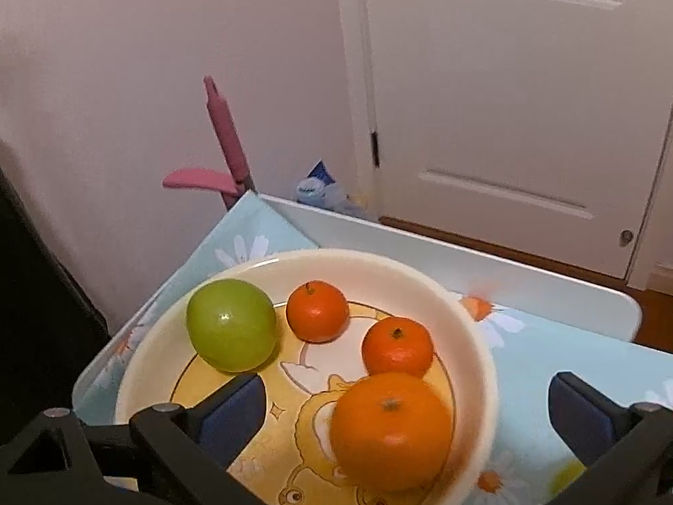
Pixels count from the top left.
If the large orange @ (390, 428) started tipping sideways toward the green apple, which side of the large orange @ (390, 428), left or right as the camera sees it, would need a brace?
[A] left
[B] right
[A] left
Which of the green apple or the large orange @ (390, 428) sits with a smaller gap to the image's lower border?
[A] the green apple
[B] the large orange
[B] the large orange
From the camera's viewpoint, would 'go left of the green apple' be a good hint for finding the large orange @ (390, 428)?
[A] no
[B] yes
[A] no
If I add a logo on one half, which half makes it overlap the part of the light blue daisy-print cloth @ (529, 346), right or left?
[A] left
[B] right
[B] right
